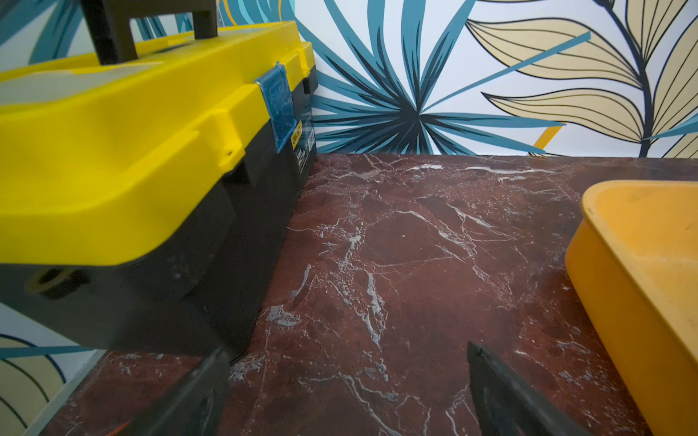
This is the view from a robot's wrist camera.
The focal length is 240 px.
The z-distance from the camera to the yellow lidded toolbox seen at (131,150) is 10.1 centimeters.
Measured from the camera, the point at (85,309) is 14.1 centimeters away.
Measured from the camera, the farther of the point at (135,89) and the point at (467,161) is the point at (467,161).
